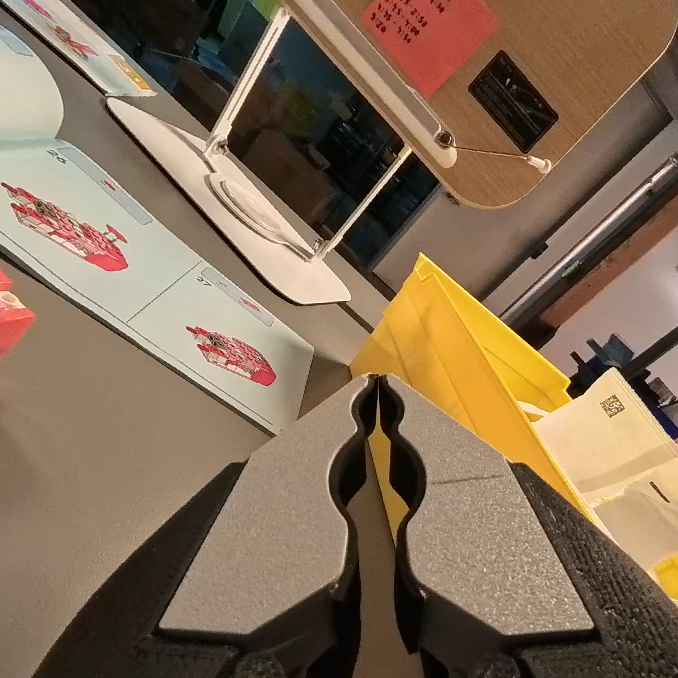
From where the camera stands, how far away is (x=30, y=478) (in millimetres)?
140

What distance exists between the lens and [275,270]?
1.329 feet

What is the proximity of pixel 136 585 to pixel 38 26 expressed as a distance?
19.15 inches

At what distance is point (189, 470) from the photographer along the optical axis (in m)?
0.182

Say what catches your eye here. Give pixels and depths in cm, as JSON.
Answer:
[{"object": "open instruction booklet", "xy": [82, 238], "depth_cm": 25.1}]

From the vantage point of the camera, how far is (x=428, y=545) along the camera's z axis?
7.1 centimetres

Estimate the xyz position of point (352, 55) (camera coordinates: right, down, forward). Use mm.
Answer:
(14, -207, 390)

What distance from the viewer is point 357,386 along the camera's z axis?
0.123 meters

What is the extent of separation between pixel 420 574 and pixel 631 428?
9.85 inches

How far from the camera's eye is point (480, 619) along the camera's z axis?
5.8 centimetres

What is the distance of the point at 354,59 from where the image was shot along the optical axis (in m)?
0.391

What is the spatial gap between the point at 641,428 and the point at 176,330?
0.267m

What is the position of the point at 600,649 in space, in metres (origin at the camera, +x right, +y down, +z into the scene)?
(0.036, 0.042, 0.053)

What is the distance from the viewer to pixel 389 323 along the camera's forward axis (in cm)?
34.1

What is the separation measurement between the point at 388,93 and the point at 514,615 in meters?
0.398
